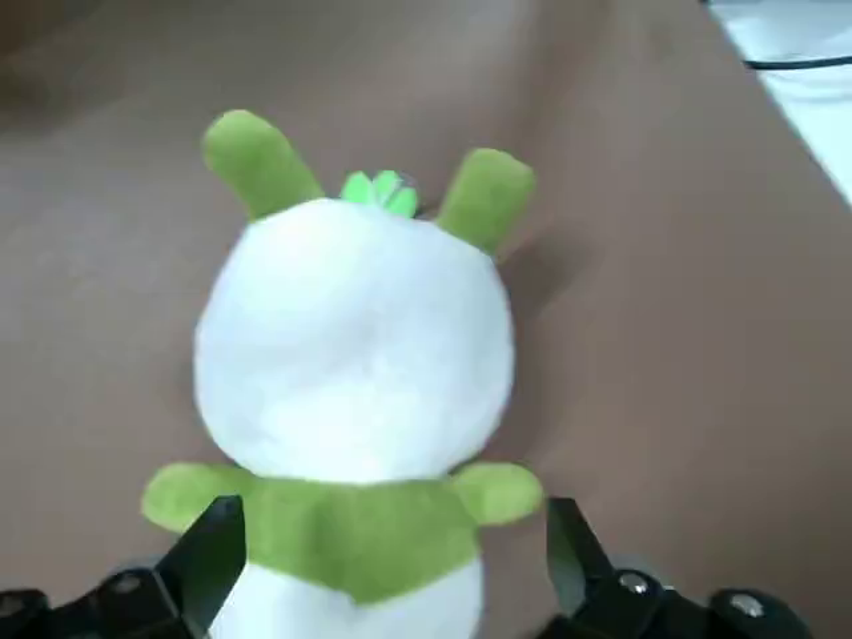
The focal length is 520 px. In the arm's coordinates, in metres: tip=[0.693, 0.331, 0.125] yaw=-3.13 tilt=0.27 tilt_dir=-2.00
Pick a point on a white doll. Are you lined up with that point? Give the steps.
White doll: pixel (356, 353)
Spot straight below the gripper: (393, 481)
Gap right in the image ~ -0.013 m
Gap up in the image ~ 0.046 m
Image right, in the arm's axes = (cos(yaw), sin(yaw)) = (cos(-3.13), sin(-3.13)) = (-1.000, -0.012)
Image up, in the arm's axes = (-sin(yaw), cos(yaw)) = (0.012, -1.000)
Move = gap right * image right + gap up * image up = -0.013 * (-1.000, -0.012) + 0.046 * (0.012, -1.000) = (0.014, -0.046) m
New position = tip + move = (0.693, 0.331) + (0.014, -0.046) = (0.707, 0.285) m
Distance to move = sqrt(0.014**2 + (-0.046)**2) = 0.048 m
Lined up (within 0.02 m)? 0.048 >= 0.02, so no
